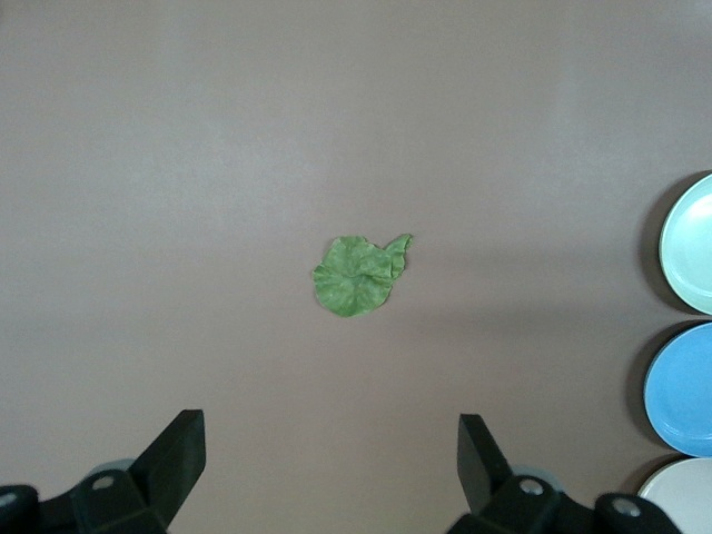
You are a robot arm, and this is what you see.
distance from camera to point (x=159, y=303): 60.8 cm
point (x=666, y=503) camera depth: 62.6 cm
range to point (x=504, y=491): 10.6 cm
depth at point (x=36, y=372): 62.6 cm
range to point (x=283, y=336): 61.1 cm
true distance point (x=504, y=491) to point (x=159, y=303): 59.5 cm
